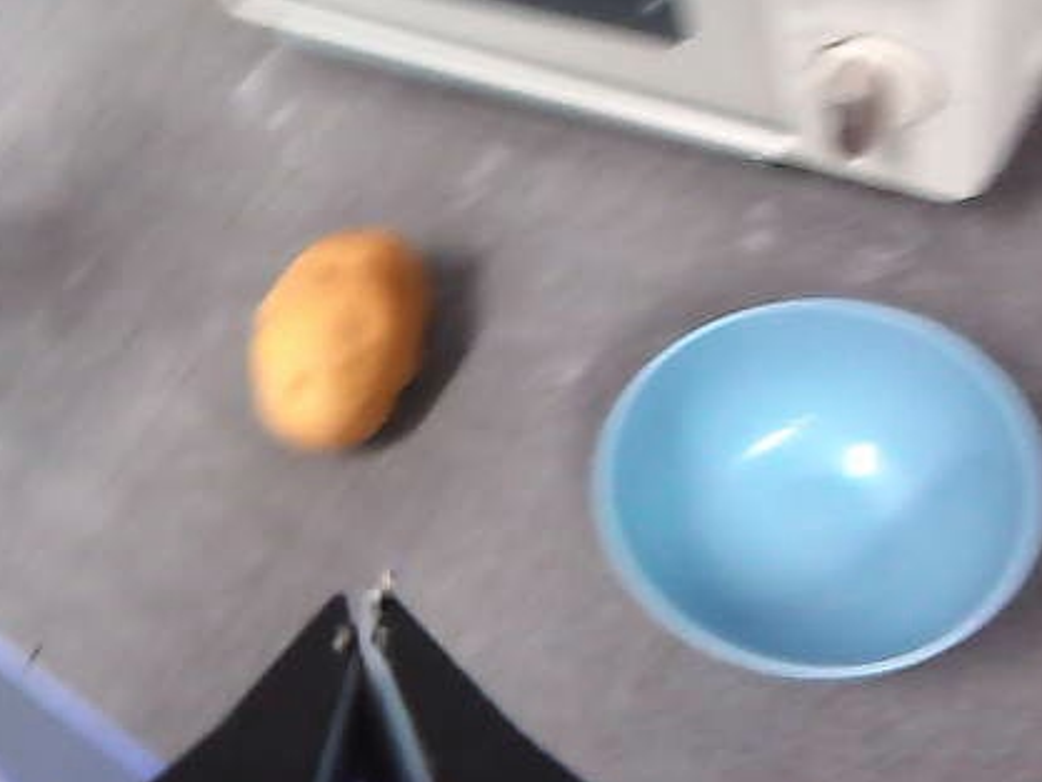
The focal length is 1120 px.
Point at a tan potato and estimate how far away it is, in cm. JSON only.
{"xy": [338, 323], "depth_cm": 42.7}
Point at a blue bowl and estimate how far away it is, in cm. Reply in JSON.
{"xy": [823, 473], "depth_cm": 38.3}
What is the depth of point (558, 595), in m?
0.41
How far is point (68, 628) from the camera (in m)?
0.47
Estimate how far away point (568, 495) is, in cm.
42.1
